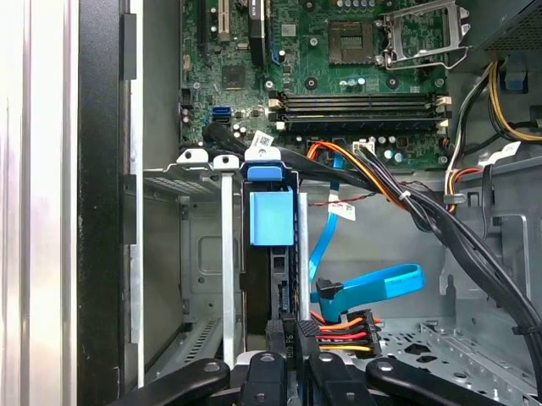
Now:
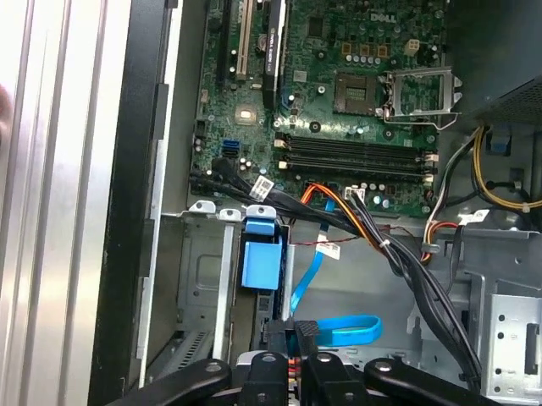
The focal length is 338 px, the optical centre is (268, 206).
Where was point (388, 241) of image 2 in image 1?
[408, 192]
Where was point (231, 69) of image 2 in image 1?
[213, 29]
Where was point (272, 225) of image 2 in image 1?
[278, 168]
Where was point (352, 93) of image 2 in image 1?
[348, 42]
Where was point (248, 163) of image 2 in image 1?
[242, 129]
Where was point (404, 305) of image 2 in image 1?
[432, 265]
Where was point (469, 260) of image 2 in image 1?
[502, 202]
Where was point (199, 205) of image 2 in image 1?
[188, 155]
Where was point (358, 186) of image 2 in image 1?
[366, 140]
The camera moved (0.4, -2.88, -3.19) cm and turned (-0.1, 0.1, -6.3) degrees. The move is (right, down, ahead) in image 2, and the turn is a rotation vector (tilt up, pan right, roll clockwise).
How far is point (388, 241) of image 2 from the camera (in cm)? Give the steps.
Match in image 1: (408, 192)
Lens distortion: small
With the camera's turn undone = (408, 192) rotated by (0.1, -0.1, 6.3) degrees = (408, 207)
Disparity in y = 207 - 241 = -34 px
Pixels from centre = 207 - 206 = 1 px
Depth = (focal length * move down - pixels from centre * move ahead) / disparity = (338 * (-2.88) - 1 * (-3.19)) / (-34) = (-973.44 - (-3.19)) / (-34) = -970.25 / (-34) = 28.5 cm
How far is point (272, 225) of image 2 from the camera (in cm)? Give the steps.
Match in image 1: (278, 168)
Lens distortion: small
With the camera's turn undone = (278, 168) rotated by (0.1, -0.1, 6.3) degrees = (282, 169)
Disparity in y = 169 - 225 = -56 px
Pixels from centre = 169 - 206 = -37 px
Depth = (focal length * move down - pixels from centre * move ahead) / disparity = (338 * (-2.88) - (-37) * (-3.19)) / (-56) = (-973.44 - 118.03) / (-56) = -1091.47 / (-56) = 19.5 cm
